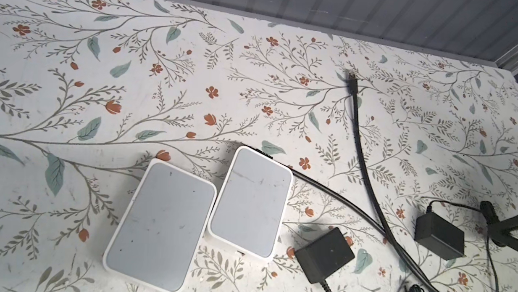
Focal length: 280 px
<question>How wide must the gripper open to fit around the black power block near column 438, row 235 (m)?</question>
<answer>0.040 meters</answer>
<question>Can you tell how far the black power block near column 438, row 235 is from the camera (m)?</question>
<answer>0.343 meters</answer>
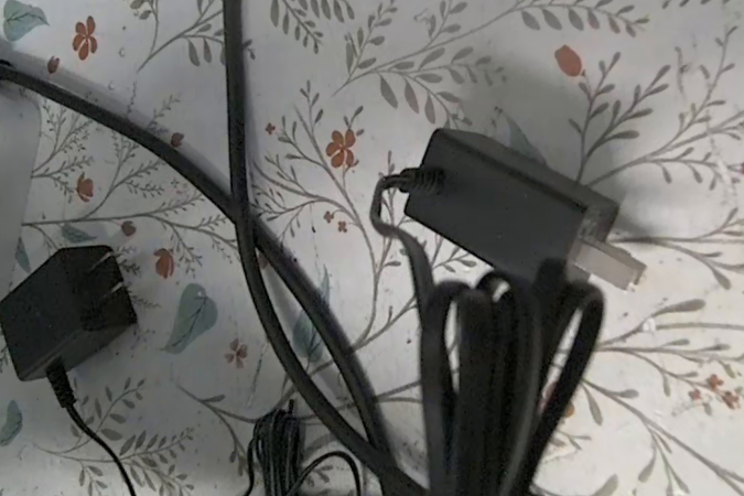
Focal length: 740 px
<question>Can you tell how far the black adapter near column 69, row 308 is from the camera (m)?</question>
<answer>0.293 meters</answer>
